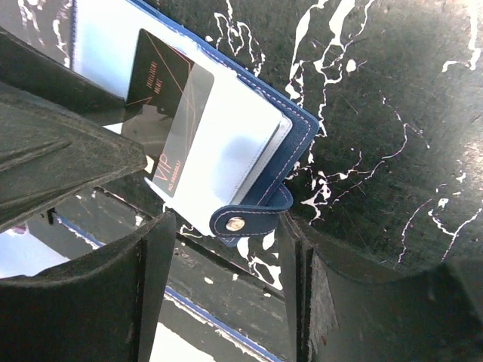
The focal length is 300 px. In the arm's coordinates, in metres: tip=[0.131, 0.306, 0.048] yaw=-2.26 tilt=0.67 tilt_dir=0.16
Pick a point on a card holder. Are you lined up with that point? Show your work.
Card holder: at (252, 218)
Spot straight below the gripper: (225, 217)
Gap right in the image ≈ 0.012 m
Gap up in the image ≈ 0.000 m
Image right, in the arm's axes = (cos(yaw), sin(yaw)) = (cos(-2.26), sin(-2.26)) = (-0.636, -0.772)
Image up, in the arm's axes = (-sin(yaw), cos(yaw)) = (0.772, -0.636)
Move = gap right × image right + gap up × image up = 0.012 × (-0.636, -0.772) + 0.000 × (0.772, -0.636) = (-0.008, -0.009) m
Goal = tip + move = (0.131, 0.306) + (-0.008, -0.009) = (0.123, 0.297) m
Distance to move = √((-0.008)² + (-0.009)²) = 0.012 m
Lined up (within 0.02 m)? 0.012 < 0.02, so yes
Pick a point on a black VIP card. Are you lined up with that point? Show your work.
Black VIP card: at (170, 87)
Spot straight below the gripper: (225, 217)
Gap right in the image ≈ -0.049 m
Gap up in the image ≈ 0.056 m
Image right, in the arm's axes = (cos(yaw), sin(yaw)) = (cos(-2.26), sin(-2.26)) = (-0.636, -0.772)
Image up, in the arm's axes = (-sin(yaw), cos(yaw)) = (0.772, -0.636)
Move = gap right × image right + gap up × image up = -0.049 × (-0.636, -0.772) + 0.056 × (0.772, -0.636) = (0.074, 0.002) m
Goal = tip + move = (0.131, 0.306) + (0.074, 0.002) = (0.205, 0.308) m
Distance to move = √(0.074² + 0.002²) = 0.074 m
Lined up (within 0.02 m)? 0.074 ≥ 0.02, so no
